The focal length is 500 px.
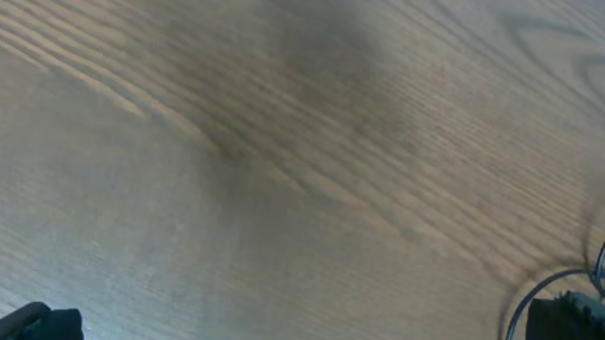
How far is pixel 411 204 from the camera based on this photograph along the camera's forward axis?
42.1 cm

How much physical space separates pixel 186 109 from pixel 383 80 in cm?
17.4

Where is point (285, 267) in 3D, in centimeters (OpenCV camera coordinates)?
(-1.3, 7.3, 38.1)

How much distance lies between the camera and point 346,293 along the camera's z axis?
390 millimetres

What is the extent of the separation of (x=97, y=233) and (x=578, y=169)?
42.9cm

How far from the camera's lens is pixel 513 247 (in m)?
0.438

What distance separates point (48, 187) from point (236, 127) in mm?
142

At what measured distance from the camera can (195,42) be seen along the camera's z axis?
399 millimetres

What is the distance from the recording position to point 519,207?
448 mm

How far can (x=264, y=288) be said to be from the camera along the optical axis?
1.227 feet

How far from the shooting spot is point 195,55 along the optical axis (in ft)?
1.300

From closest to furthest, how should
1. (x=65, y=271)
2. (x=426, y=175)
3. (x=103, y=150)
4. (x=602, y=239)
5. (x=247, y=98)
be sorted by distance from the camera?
(x=65, y=271)
(x=103, y=150)
(x=247, y=98)
(x=426, y=175)
(x=602, y=239)

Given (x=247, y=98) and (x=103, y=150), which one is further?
(x=247, y=98)

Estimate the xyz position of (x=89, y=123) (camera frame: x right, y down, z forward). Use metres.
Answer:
(-0.157, -0.034, 0.364)

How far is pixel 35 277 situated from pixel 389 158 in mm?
281

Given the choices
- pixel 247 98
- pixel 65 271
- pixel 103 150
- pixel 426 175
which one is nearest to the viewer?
pixel 65 271

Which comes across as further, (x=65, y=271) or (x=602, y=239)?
(x=602, y=239)

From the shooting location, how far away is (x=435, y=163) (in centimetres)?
43.5

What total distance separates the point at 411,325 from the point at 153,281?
0.201 m

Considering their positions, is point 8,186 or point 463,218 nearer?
point 8,186

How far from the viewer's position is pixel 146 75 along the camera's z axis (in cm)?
38.2

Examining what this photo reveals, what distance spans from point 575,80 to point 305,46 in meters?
0.284

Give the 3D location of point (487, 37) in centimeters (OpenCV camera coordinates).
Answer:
(18.1, -12.9, 47.9)
